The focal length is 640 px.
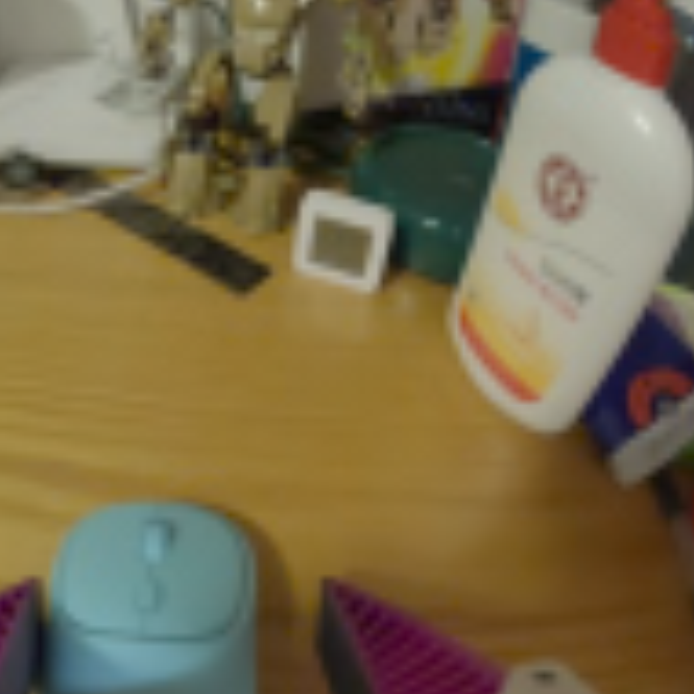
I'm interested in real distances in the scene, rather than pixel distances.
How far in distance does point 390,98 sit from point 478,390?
216mm

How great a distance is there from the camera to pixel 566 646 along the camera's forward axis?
8.14 inches

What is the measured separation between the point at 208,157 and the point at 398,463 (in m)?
0.185

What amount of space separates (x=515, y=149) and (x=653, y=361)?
12.3 cm

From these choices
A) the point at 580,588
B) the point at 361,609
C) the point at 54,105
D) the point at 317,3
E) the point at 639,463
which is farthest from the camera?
the point at 54,105

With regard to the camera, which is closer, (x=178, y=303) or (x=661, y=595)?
(x=661, y=595)

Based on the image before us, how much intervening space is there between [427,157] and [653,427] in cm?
19.2

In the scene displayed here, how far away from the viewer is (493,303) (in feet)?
0.844

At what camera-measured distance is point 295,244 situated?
0.308 meters

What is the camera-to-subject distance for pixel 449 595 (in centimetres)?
21.5

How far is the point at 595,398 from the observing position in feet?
0.876

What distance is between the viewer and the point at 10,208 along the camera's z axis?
315mm

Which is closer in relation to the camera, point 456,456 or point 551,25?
point 456,456

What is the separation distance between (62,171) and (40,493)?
207 mm

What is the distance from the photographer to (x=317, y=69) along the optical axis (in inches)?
13.76

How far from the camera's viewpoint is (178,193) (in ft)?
1.062

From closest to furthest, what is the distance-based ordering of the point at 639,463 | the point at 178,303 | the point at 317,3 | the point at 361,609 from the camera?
the point at 361,609 < the point at 639,463 < the point at 178,303 < the point at 317,3

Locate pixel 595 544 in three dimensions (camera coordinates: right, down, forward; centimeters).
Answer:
(10.6, 7.8, 23.9)

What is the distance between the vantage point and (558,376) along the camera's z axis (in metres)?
0.243

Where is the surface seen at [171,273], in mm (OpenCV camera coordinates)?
(-84, -36, 302)

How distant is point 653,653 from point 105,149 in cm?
38.1

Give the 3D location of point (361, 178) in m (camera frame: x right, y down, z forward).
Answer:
(0.010, -0.087, 0.328)

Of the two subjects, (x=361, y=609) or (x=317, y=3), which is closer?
(x=361, y=609)
